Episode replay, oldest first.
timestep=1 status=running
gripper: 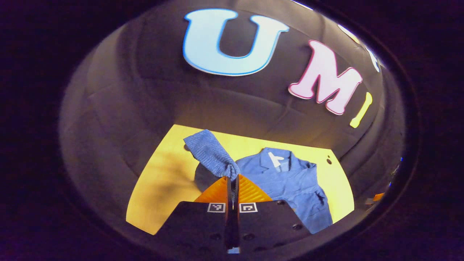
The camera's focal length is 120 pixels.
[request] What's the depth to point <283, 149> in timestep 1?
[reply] 0.521 meters
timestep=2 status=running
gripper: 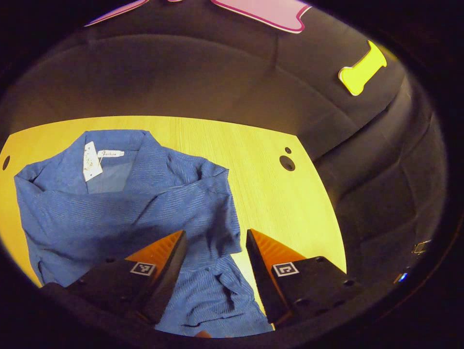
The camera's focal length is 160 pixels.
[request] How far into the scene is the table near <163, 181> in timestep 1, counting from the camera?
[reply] 0.334 meters
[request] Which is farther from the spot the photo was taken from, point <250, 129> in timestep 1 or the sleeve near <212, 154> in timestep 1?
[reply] Point <250, 129> in timestep 1
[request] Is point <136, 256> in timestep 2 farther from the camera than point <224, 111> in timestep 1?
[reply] No
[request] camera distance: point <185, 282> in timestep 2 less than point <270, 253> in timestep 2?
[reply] No
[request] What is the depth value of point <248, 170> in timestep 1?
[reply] 0.416 meters
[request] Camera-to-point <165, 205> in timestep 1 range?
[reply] 0.260 meters
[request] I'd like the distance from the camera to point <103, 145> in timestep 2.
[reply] 0.168 meters
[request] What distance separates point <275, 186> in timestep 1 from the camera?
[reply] 0.362 meters
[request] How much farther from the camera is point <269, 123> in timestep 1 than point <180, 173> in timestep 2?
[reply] 0.275 meters
